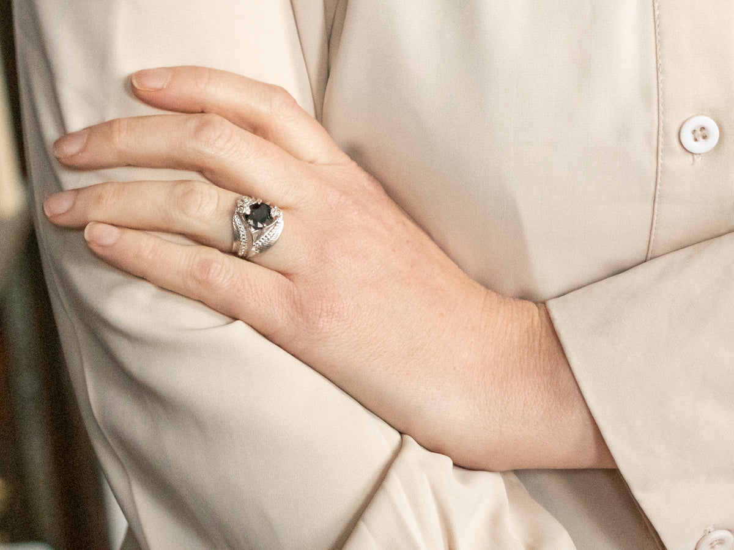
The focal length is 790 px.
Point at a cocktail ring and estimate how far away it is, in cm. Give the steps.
Position in the image: (254, 227)
Opposite edges: (246, 259), (261, 201)
Size in pixels = sqrt((261 - 246)^2 + (259 - 201)^2) = 60 px
Actual size: about 2.0 cm
Distance = focal length * actual size / size in pixels = 790 * 2.0 / 60 = 26.3 cm
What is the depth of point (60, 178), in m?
0.279
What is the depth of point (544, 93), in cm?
27.1
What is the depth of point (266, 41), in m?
0.291
